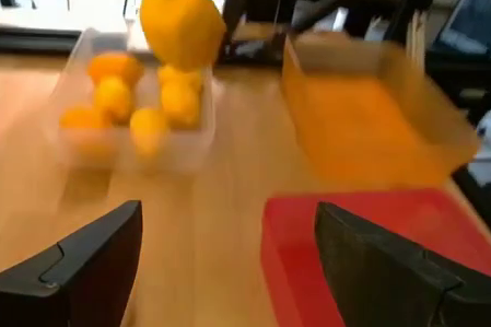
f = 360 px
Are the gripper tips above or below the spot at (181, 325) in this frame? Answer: In the frame, the gripper tips are above the spot at (181, 325).
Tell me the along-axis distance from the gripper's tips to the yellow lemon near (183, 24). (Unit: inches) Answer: Roughly 4.6 inches.
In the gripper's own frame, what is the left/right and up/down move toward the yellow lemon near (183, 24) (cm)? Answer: Go 2.0 centimeters left and 5.6 centimeters up.
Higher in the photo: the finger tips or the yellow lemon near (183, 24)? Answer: In the photo, the yellow lemon near (183, 24) appears higher than the finger tips.
